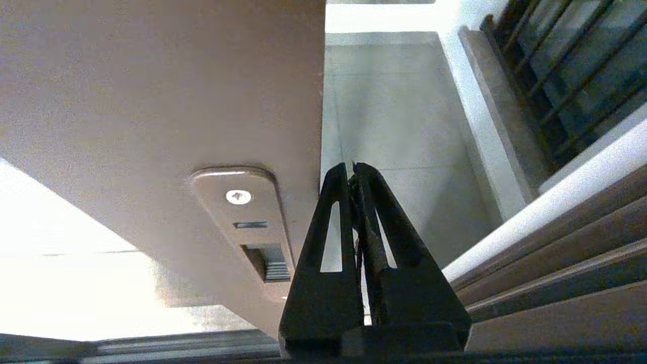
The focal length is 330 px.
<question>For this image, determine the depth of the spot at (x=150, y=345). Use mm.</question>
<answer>1027 mm</answer>
